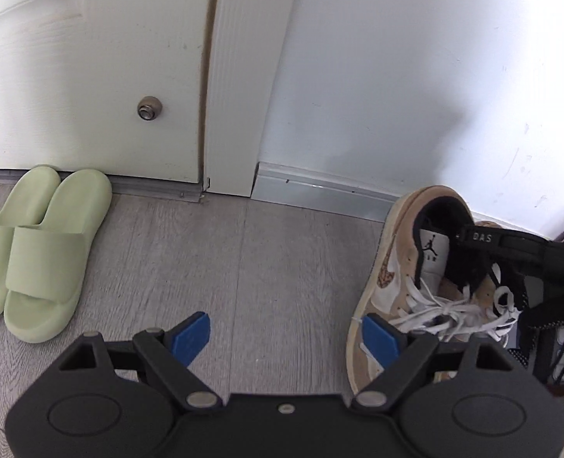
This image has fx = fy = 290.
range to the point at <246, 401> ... 2.2 in
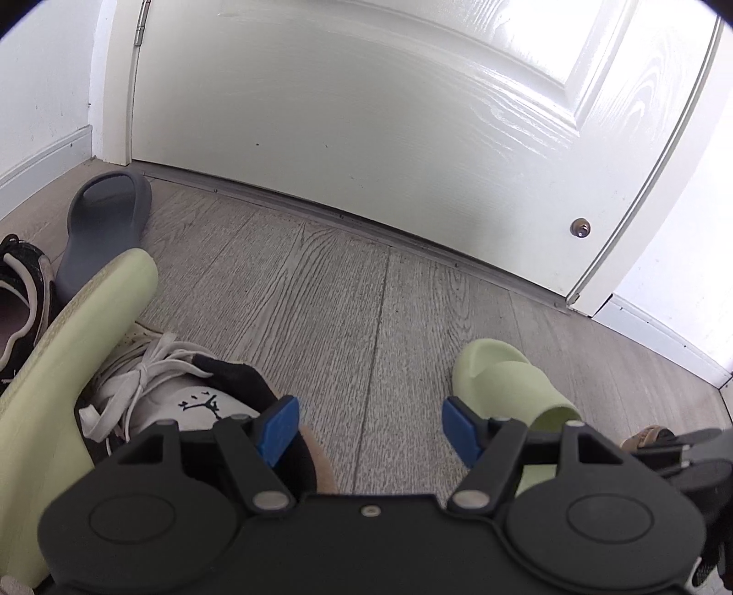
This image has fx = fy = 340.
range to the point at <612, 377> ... 17.3 in
